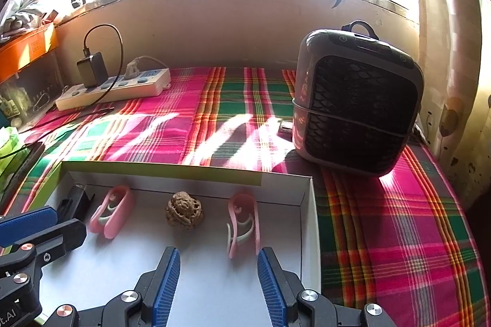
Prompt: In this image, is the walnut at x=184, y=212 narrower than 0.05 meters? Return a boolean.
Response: True

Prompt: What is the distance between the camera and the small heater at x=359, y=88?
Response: 0.133 meters.

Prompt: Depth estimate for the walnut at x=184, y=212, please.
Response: 0.154 meters.

